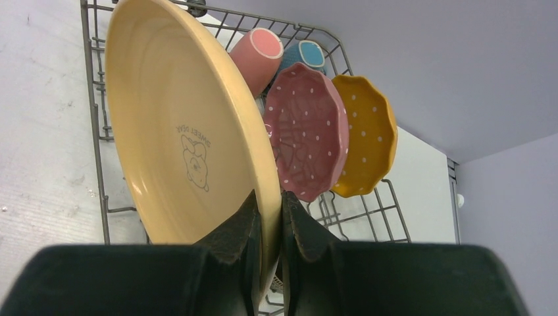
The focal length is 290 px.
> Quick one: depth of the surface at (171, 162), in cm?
Roughly 22.3 centimeters.
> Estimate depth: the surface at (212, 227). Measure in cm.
Roughly 20.0 centimeters.
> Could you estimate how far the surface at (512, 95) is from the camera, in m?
Roughly 0.578 meters.
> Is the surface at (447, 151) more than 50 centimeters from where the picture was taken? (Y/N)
Y.
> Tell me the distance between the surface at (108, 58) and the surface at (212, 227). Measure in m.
Roughly 0.140 meters.
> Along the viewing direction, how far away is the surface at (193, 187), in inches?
Roughly 8.2 inches.
